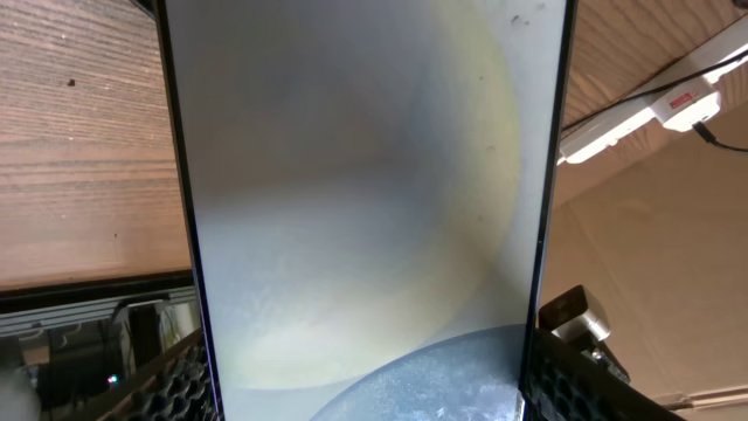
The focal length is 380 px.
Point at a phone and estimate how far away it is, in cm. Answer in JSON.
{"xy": [367, 110], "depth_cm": 6.3}
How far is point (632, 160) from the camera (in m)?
0.726
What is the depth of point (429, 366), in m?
0.079
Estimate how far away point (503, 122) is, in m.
0.066
